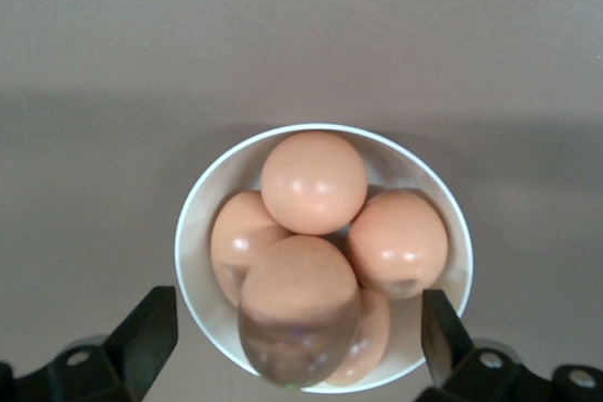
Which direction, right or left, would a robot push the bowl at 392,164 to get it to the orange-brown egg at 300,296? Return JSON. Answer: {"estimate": "left"}
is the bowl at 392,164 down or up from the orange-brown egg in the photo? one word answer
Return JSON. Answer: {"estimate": "up"}
